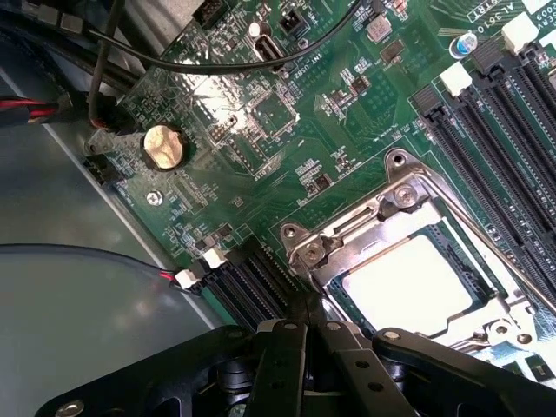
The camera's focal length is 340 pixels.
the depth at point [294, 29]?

123 millimeters

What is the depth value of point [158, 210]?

175 millimeters

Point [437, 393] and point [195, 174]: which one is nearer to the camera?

point [437, 393]

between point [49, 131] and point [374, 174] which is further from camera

point [49, 131]

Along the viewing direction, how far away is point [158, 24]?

160 millimeters

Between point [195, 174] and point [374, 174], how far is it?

82 millimeters

